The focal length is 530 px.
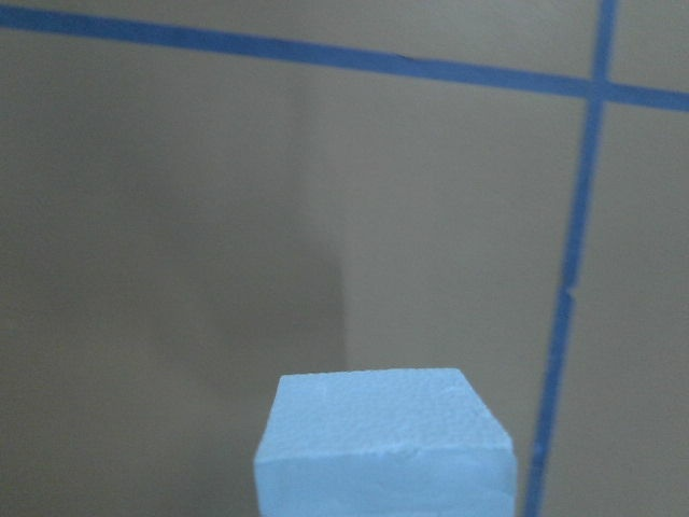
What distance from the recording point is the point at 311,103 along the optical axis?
25.2 cm

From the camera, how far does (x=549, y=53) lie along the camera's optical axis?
26.6 cm

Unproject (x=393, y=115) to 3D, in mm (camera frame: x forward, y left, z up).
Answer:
(257, -1, 70)

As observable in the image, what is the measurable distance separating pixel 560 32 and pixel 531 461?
22.2cm

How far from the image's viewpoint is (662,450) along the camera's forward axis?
28.6cm

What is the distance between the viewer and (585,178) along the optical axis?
27.0cm

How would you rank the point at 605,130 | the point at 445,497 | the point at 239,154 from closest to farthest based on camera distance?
the point at 445,497, the point at 239,154, the point at 605,130

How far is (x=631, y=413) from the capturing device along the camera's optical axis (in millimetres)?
284

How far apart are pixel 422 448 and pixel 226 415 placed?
0.565 feet

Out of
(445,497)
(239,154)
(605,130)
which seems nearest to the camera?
(445,497)

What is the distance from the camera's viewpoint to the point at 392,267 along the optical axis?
26.1 cm

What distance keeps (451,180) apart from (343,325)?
0.090 meters

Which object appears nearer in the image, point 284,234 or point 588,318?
point 284,234

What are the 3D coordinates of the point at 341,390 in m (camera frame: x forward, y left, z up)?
(0.140, 0.013, -0.035)

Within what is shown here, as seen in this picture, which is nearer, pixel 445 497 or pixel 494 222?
pixel 445 497

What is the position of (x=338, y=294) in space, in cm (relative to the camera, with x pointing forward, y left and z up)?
(25.9, 2.6, -1.8)

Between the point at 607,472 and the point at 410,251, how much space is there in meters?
0.162

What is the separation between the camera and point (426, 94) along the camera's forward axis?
10.20 inches

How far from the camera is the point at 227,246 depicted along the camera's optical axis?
252mm

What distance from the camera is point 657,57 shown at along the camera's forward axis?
0.883 ft

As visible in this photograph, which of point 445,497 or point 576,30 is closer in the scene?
point 445,497

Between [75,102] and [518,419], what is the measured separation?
0.868 ft

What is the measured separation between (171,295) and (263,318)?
44mm
